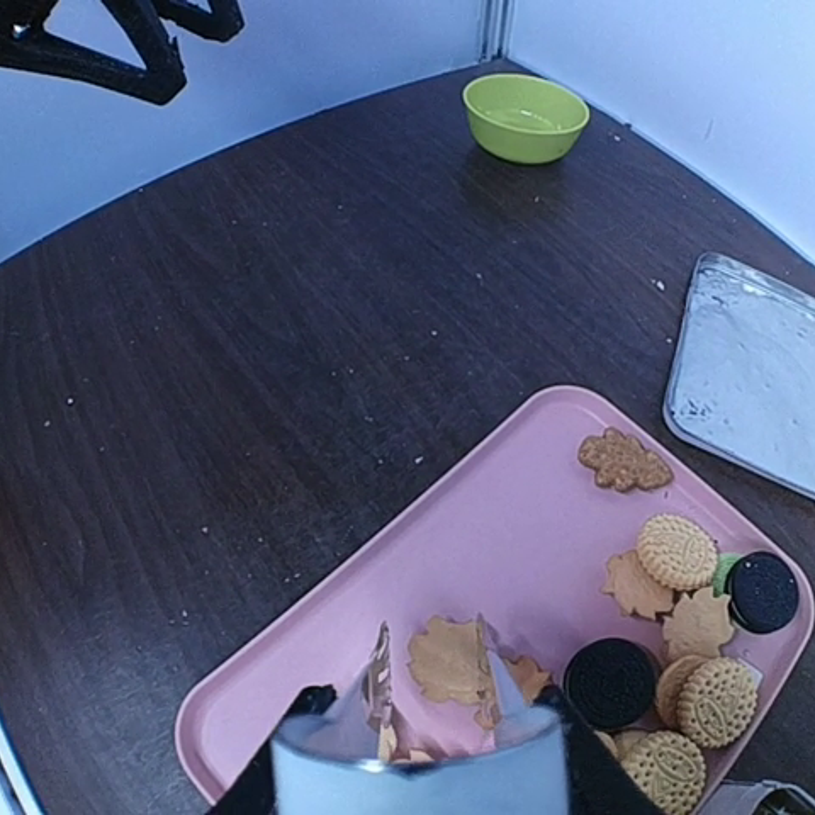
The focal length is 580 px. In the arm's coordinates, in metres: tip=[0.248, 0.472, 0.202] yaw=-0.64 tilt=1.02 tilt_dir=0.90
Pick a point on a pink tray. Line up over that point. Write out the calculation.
Pink tray: pixel (510, 539)
Spot straight below the gripper: (416, 737)
Gap right in the picture ≈ 0.051 m
Gap up in the picture ≈ 0.103 m
Picture right, in the arm's axes = (cos(yaw), sin(yaw)) = (cos(-0.64), sin(-0.64)) = (0.802, -0.597)
Picture up, in the arm's axes = (-sin(yaw), cos(yaw)) = (0.597, 0.802)
Move = gap right · picture right + gap up · picture up = 0.051 · (0.802, -0.597) + 0.103 · (0.597, 0.802) = (0.102, 0.052) m
New position = tip + move = (0.248, 0.472) + (0.102, 0.052) = (0.350, 0.524) m
Distance to move = √(0.102² + 0.052²) = 0.114 m
Lined up before moving (within 0.02 m)? 0.114 ≥ 0.02, so no
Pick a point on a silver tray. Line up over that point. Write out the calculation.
Silver tray: pixel (778, 389)
Spot straight below the gripper: (416, 737)
Gap right in the picture ≈ 0.262 m
Gap up in the picture ≈ 0.202 m
Picture right, in the arm's axes = (cos(yaw), sin(yaw)) = (cos(-0.64), sin(-0.64)) = (0.802, -0.597)
Picture up, in the arm's axes = (-sin(yaw), cos(yaw)) = (0.597, 0.802)
Move = gap right · picture right + gap up · picture up = 0.262 · (0.802, -0.597) + 0.202 · (0.597, 0.802) = (0.331, 0.006) m
New position = tip + move = (0.248, 0.472) + (0.331, 0.006) = (0.579, 0.478) m
Distance to move = √(0.331² + 0.006²) = 0.331 m
Lined up before moving (within 0.02 m)? 0.331 ≥ 0.02, so no
